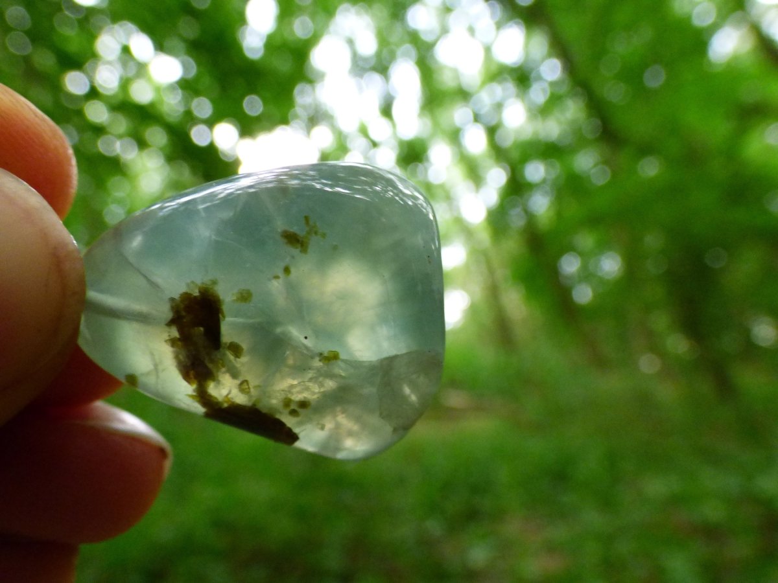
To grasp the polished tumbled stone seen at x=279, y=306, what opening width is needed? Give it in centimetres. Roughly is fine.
2
